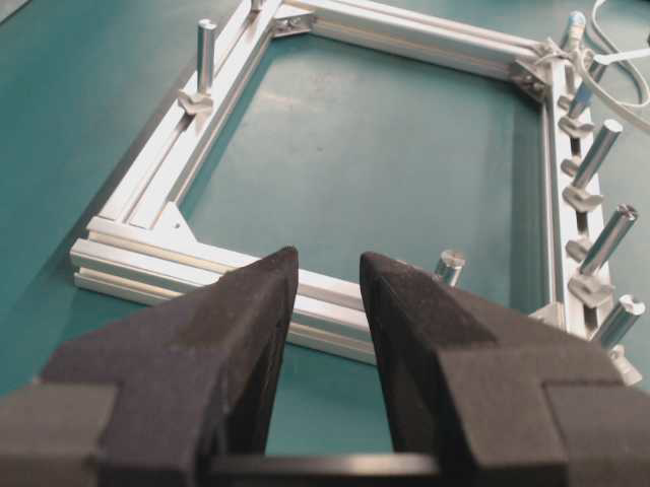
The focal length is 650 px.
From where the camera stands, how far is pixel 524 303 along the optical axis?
0.402m

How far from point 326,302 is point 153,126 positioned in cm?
20.8

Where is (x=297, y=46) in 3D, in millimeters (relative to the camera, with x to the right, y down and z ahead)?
(-16, -172, 574)

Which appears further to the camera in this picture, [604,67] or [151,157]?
[604,67]

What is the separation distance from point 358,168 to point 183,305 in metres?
0.380

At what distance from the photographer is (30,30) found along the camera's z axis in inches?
20.97

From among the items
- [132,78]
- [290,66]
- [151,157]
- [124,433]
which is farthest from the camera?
[290,66]

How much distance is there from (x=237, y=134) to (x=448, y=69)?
22.0 centimetres

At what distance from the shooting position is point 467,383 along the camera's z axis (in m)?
0.072

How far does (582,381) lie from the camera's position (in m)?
0.072

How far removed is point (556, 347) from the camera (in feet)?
0.256

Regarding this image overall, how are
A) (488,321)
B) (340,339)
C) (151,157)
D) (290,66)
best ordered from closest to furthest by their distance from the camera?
(488,321), (340,339), (151,157), (290,66)

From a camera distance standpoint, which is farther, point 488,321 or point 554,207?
point 554,207

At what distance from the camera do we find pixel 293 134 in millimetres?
487

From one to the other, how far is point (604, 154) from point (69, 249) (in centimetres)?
33.8

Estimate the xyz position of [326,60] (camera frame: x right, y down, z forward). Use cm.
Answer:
(1.0, -15.7, 56.4)

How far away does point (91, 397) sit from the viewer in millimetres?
70

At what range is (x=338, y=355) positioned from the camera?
1.173 feet

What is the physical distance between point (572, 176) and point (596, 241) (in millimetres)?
94

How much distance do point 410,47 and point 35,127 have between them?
1.068 feet

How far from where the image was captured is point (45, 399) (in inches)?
2.73

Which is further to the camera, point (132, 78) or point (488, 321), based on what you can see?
point (132, 78)

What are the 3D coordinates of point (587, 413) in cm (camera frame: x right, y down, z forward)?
(2.8, 1.8, 6.7)
